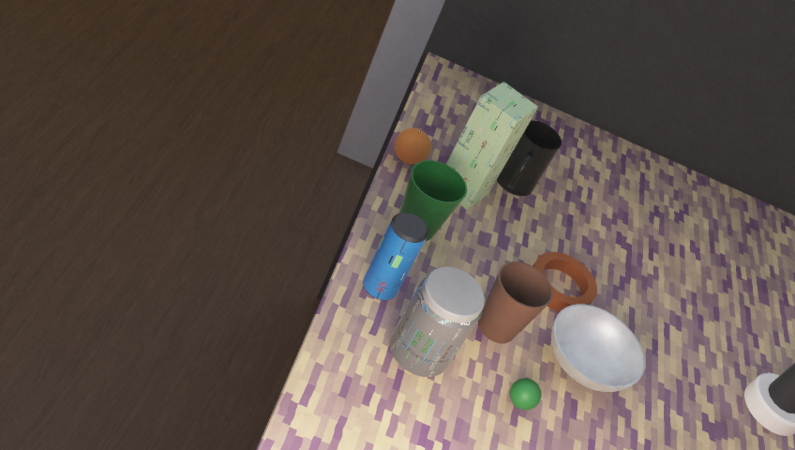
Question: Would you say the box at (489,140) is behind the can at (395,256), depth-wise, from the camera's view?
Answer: Yes.

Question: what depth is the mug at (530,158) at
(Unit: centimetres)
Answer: I'd say 140cm.

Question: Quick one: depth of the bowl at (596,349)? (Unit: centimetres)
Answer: 127cm, roughly.

